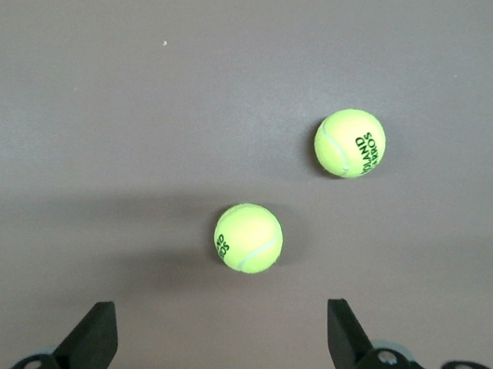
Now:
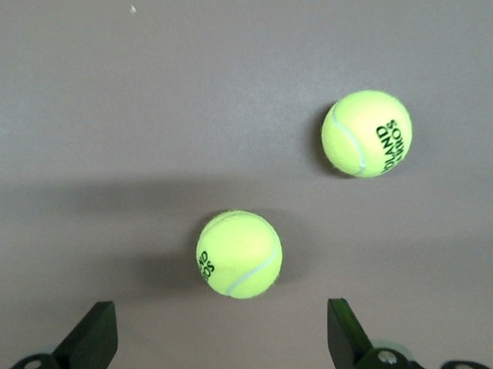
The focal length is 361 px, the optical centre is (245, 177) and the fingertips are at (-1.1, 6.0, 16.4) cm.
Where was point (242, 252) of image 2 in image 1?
[251, 235]
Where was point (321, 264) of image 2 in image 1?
[315, 249]
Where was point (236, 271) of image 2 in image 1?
[246, 250]
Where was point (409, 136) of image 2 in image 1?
[383, 145]
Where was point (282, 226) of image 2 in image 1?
[282, 217]
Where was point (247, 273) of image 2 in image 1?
[255, 252]
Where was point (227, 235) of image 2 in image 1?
[239, 222]
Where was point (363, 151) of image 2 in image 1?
[345, 156]
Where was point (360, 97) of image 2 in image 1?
[344, 114]
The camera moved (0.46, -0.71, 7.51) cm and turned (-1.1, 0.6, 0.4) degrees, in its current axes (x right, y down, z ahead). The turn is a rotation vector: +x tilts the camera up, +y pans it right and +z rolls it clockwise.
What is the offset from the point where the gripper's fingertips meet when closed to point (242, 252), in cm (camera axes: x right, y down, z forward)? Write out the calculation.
Same point in image 1: (251, 235)
Lens distortion: small
Without the rotation = (251, 235) rotated by (1.1, -0.6, -0.4) degrees = (248, 228)
Shift in y = 228 - 252 = -24 px
Pixels from centre = 228 - 177 = 51 px
Depth = (focal length * move down - pixels from centre * move ahead) / shift = (361 * (-0.71) - 51 * 7.51) / (-24) = (-256.31 - 383.01) / (-24) = -639.32 / (-24) = 26.6 cm
Right of the camera = (x - centre x) * depth / focal length = (242 - 245) * 26.6 / 361 = -0.2 cm
Down from the camera = (y - centre y) * depth / focal length = (252 - 177) * 26.6 / 361 = 5.5 cm
Offset = (right, down, depth) - fingertips = (-0.2, 5.5, 26.6) - (-1.1, 6.0, 16.4) = (0.9, -0.5, 10.2) cm
Between the fingers? no
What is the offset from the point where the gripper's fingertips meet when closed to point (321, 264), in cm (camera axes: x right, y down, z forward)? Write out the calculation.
Same point in image 1: (315, 249)
Lens distortion: small
Without the rotation = (315, 249) rotated by (1.1, -0.6, -0.4) degrees = (311, 241)
Shift in y = 241 - 264 = -23 px
Pixels from centre = 241 - 177 = 64 px
Depth = (focal length * move down - pixels from centre * move ahead) / shift = (361 * (-0.71) - 64 * 7.51) / (-23) = (-256.31 - 480.64) / (-23) = -736.95 / (-23) = 32.0 cm
Right of the camera = (x - centre x) * depth / focal length = (321 - 245) * 32.0 / 361 = 6.7 cm
Down from the camera = (y - centre y) * depth / focal length = (264 - 177) * 32.0 / 361 = 7.7 cm
Offset = (right, down, depth) - fingertips = (6.7, 7.7, 32.0) - (-1.1, 6.0, 16.4) = (7.8, 1.7, 15.6) cm
Between the fingers? no
